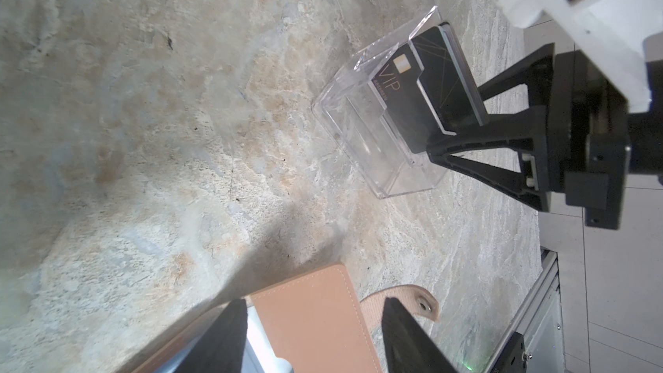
Q1. Tell me the sideways offset of the holder at (301, 338) relative to the end effector. Use millimetres. Answer in JSON. Use signs: + is right.
A1. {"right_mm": -9}

Q2. What is the distance that the fingertips are from the black VIP card at (412, 88) (millimetres)? Answer in JSON.
A2. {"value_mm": 142}

Q3. In image space from the wrist cam, does the gripper go up or down toward the holder at (301, 338)? Answer in JSON.
A3. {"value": "down"}

Q4. How far must I push the gripper forward so the fingertips line up with the holder at (301, 338) (millimetres)? Answer in JSON.
A4. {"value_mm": 38}

